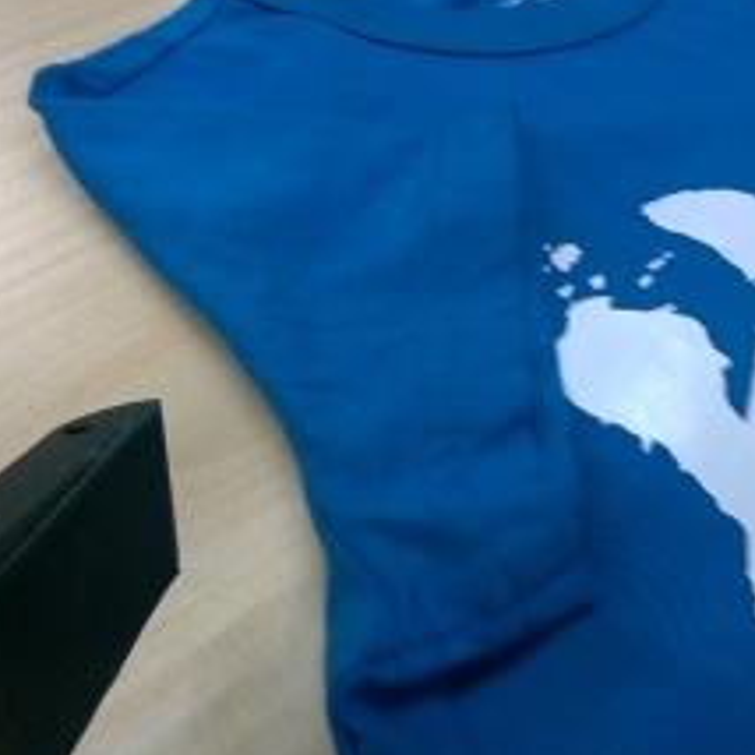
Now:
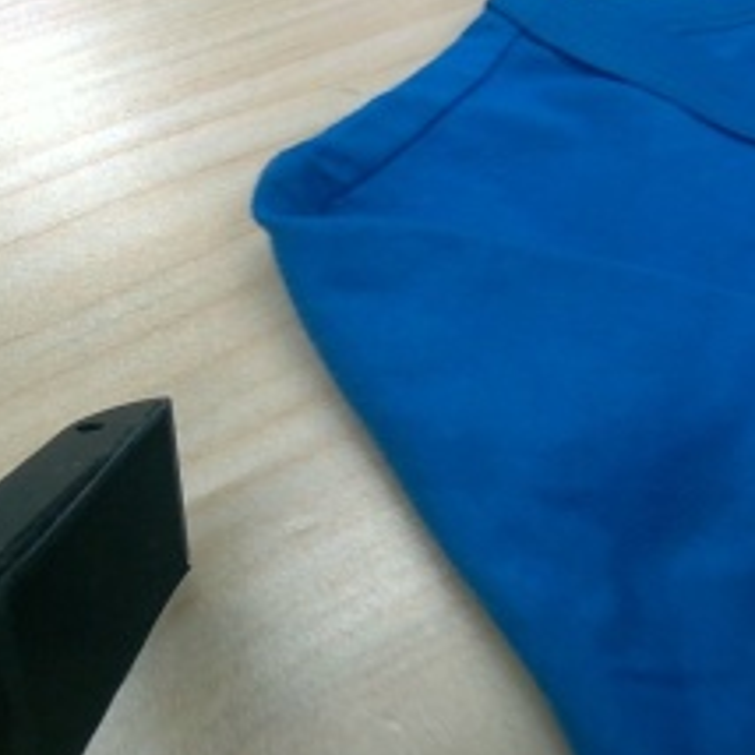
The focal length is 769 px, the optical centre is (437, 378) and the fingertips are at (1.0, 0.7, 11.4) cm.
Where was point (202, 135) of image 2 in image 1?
[5, 80]
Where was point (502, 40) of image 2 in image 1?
out of view
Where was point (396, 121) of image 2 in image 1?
[139, 52]
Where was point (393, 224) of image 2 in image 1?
[133, 105]
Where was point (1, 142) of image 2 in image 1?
out of view
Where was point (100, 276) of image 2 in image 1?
out of view
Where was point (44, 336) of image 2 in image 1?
out of view
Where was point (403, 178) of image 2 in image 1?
[145, 86]
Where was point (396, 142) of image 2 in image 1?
[140, 66]
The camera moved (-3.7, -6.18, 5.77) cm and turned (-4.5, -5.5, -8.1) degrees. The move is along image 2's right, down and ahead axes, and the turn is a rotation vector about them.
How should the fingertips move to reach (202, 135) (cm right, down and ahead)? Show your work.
Match in image 1: (5, 80)
Lens distortion: small
Without the rotation = (5, 80) rotated by (4.5, 5.5, 8.1) degrees = (133, -29)
Shift in y = -29 − 135 = -164 px
Pixels from centre = -29 − 378 = -407 px
Depth = (focal length × move down − pixels from centre × move ahead) ÷ shift = (769 × (-6.18) − (-407) × 5.77) ÷ (-164) = (-4752.42 − (-2348.39)) ÷ (-164) = -2404.03 ÷ (-164) = 14.7 cm
Right of the camera = (x − centre x) × depth ÷ focal length = (202 − 437) × 14.7 ÷ 769 = -4.5 cm
Down from the camera = (y − centre y) × depth ÷ focal length = (135 − 378) × 14.7 ÷ 769 = -4.6 cm
From the fingertips = (right, down, depth) − fingertips = (-4.5, -4.6, 14.7) − (1.0, 0.7, 11.4) = (-5.5, -5.3, 3.3) cm
Between the fingers? no
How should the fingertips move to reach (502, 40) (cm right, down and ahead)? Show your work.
Match in image 1: out of view, so can't triangulate
Estimated depth ≈ 14.9 cm
Right of the camera = (x − centre x) × depth ÷ focal length = (502 − 437) × 14.9 ÷ 769 = 1.3 cm
Down from the camera = (y − centre y) × depth ÷ focal length = (40 − 378) × 14.9 ÷ 769 = -6.5 cm
From the fingertips = (right, down, depth) − fingertips = (1.3, -6.5, 14.9) − (1.0, 0.7, 11.4) = (0.3, -7.2, 3.5) cm
Between the fingers? no
